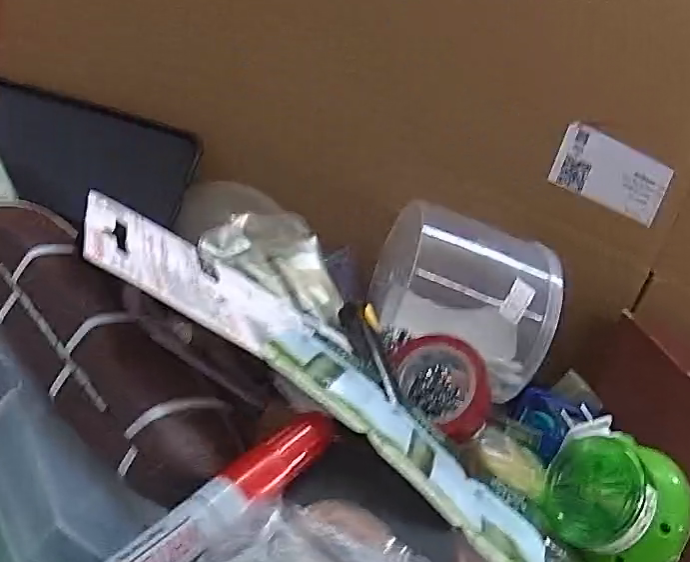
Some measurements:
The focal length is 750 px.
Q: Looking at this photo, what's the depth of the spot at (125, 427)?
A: Looking through the camera, the spot at (125, 427) is about 21.7 cm away.
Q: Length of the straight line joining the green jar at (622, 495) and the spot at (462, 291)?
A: The direct distance between the green jar at (622, 495) and the spot at (462, 291) works out to 12.9 cm.
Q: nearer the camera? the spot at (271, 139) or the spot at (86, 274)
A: Between the spot at (86, 274) and the spot at (271, 139), the nearer to the camera turns out to be the spot at (86, 274).
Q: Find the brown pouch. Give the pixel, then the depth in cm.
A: (103, 355), 22.7 cm
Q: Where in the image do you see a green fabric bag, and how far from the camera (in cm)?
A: I don't see the green fabric bag anywhere in the frame.
